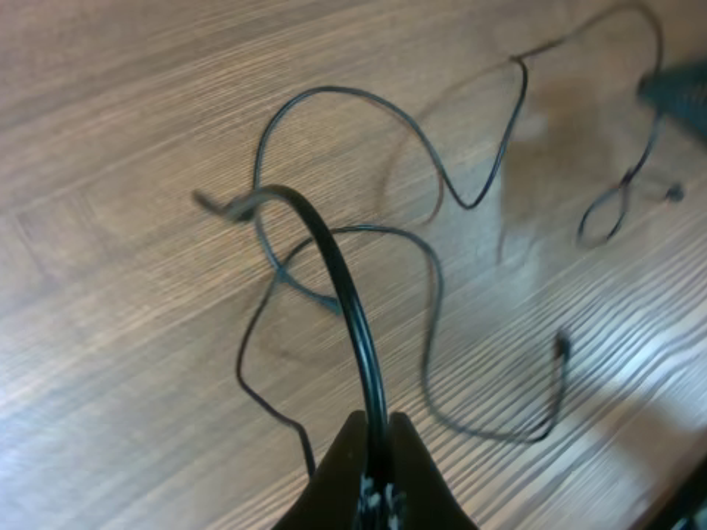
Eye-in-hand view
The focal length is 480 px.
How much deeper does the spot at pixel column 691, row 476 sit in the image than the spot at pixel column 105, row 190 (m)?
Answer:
0.109m
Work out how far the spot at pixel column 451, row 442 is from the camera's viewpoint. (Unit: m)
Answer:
0.355m
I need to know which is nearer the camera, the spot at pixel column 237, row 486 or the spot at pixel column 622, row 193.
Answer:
the spot at pixel column 237, row 486
